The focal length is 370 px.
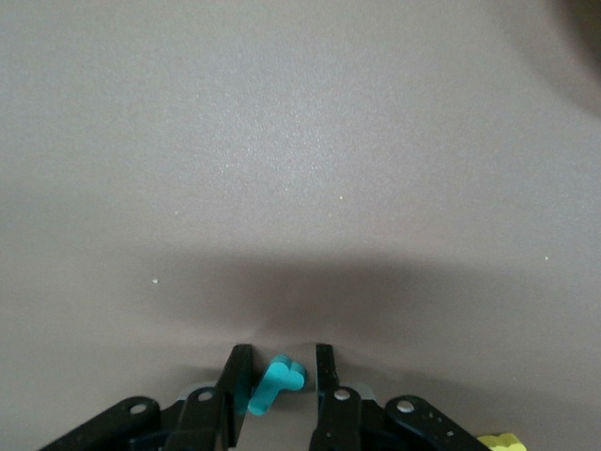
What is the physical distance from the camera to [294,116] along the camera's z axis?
149mm

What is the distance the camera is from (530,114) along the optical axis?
14.7 cm

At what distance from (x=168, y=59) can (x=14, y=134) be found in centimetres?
7.3

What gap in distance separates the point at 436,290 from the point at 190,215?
0.355ft

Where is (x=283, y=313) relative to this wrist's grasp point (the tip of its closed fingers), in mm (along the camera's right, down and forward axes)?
(2, -27, -9)

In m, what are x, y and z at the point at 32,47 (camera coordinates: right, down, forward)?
(-0.112, -0.075, 0.150)

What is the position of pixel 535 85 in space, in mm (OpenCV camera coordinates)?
(95, -58, 147)

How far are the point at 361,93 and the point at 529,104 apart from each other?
0.069m

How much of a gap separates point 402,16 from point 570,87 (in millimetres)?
74

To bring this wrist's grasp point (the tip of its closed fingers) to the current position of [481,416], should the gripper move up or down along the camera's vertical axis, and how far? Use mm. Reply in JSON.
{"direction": "down", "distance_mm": 19}

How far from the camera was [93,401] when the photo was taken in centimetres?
15.9

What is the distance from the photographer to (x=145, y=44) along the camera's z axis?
14.9cm

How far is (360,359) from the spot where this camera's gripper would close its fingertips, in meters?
0.036

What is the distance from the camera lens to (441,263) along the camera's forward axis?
152 millimetres

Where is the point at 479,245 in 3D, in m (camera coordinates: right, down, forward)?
(0.074, 0.007, 0.152)

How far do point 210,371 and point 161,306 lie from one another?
3.5 centimetres

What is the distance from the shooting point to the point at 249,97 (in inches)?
5.88

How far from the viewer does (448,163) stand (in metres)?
0.149

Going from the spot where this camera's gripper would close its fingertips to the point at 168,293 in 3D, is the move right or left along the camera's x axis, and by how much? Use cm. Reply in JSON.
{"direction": "left", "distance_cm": 4.7}

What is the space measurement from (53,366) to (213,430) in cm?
10.7

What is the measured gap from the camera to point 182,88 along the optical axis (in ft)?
0.491

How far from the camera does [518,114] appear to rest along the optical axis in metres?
0.148
